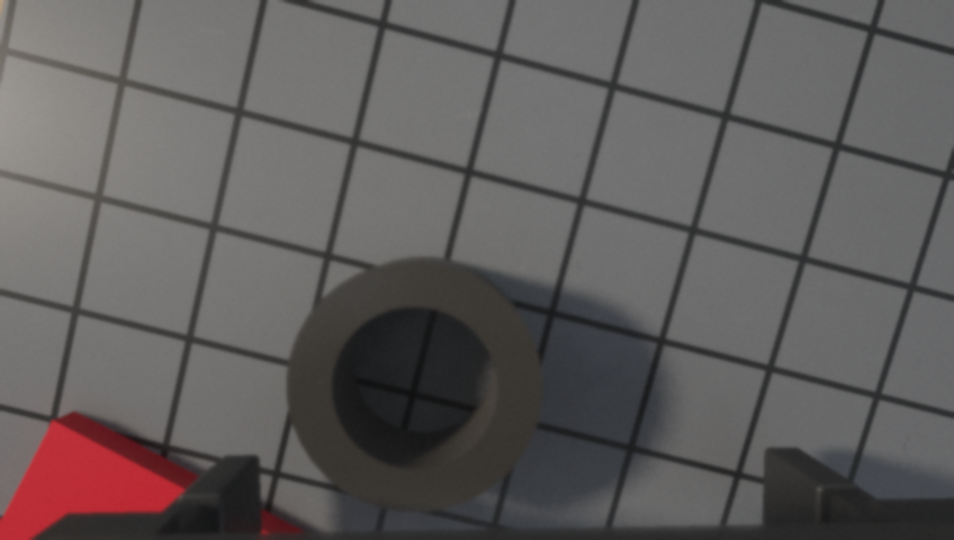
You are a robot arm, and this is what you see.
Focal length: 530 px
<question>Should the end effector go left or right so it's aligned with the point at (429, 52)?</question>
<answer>I'd say left.</answer>
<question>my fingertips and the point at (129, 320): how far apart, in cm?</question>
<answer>Around 9.4 centimetres, I'd say.</answer>
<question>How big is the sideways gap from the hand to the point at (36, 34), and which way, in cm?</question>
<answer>Approximately 10.3 centimetres left.</answer>
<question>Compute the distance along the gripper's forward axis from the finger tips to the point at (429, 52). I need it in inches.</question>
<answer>I'd say 0.4 inches.</answer>
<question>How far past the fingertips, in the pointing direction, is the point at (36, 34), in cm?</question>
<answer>About 1.1 centimetres, forward only.</answer>
